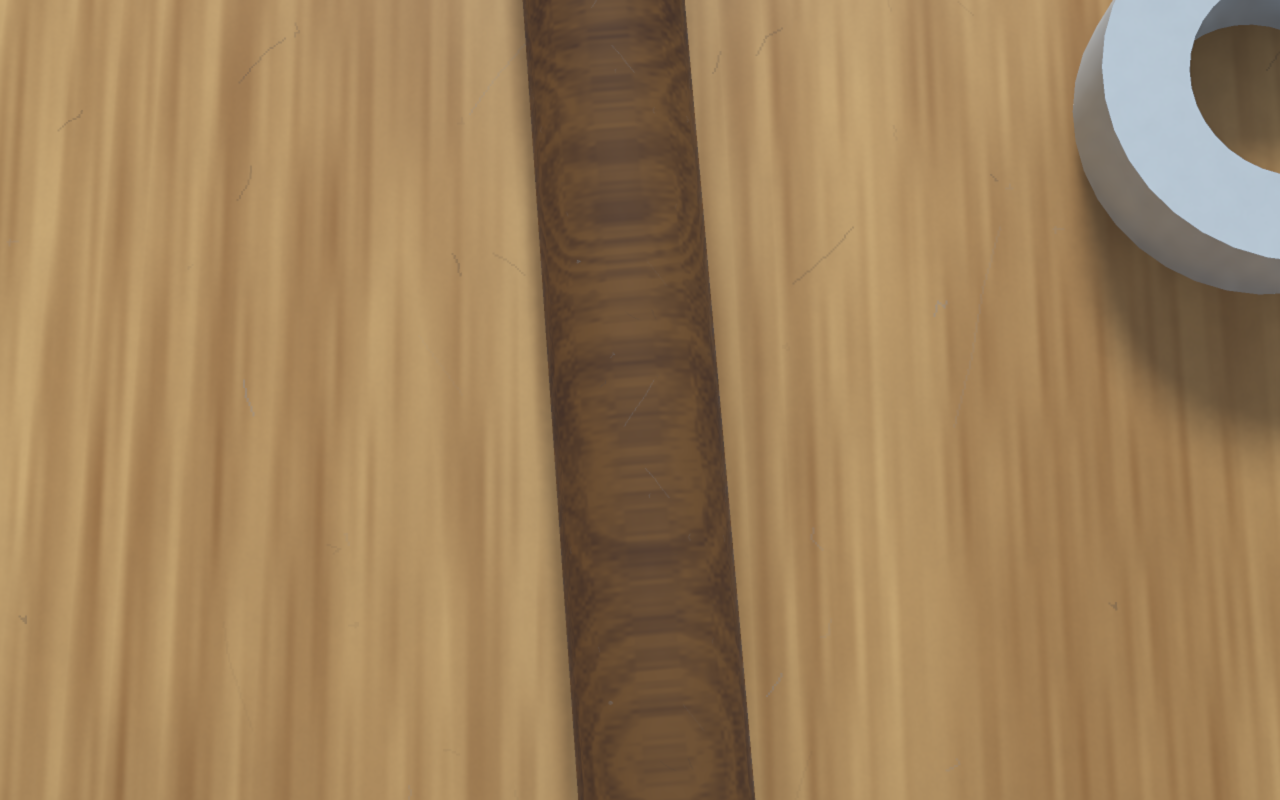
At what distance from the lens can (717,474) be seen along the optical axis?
0.259m

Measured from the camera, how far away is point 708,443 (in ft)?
0.848

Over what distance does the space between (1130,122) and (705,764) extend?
0.114 metres

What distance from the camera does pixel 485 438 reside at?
0.917ft

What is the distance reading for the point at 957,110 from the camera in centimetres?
29.0

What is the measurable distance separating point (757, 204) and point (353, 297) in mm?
65

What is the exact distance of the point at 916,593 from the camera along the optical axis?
27.5 centimetres

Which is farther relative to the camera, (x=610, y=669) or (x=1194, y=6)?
(x=1194, y=6)

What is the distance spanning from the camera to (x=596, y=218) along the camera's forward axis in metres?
0.260

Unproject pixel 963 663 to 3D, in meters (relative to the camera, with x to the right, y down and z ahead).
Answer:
(0.049, 0.040, 0.273)

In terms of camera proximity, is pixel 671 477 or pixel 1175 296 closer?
pixel 671 477

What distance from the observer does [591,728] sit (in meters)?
0.251

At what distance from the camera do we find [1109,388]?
0.281 m

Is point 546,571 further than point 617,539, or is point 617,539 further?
point 546,571

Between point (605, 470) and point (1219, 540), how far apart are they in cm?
9.7

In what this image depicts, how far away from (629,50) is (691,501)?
0.220 ft

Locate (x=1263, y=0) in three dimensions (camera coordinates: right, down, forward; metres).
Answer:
(0.098, -0.063, 0.283)

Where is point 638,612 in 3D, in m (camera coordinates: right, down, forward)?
(0.000, 0.029, 0.249)

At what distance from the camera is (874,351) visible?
0.925 ft

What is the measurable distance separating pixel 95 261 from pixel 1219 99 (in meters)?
0.181
